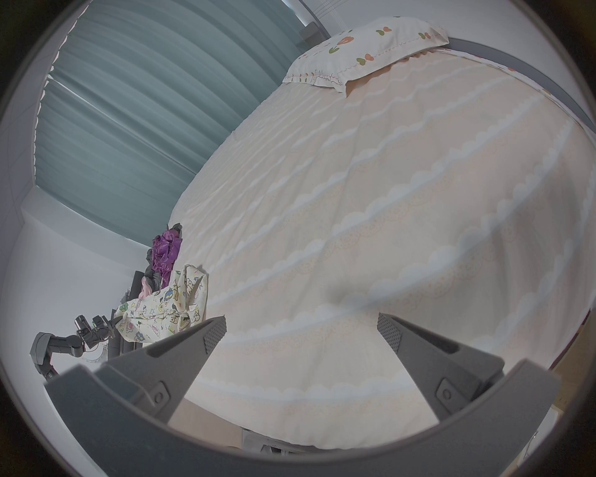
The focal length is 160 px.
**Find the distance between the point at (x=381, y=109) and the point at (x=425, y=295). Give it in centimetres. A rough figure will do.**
About 28 cm, straight-line.

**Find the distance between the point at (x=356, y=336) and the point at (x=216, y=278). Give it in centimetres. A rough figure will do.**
About 29 cm, straight-line.

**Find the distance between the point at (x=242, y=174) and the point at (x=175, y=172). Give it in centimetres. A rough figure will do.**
About 152 cm, straight-line.

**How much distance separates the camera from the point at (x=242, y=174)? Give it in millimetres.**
Somewhere near 431 mm.

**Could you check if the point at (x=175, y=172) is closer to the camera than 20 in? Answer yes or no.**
No.

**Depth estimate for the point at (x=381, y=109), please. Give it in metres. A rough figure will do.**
That's 0.20 m.

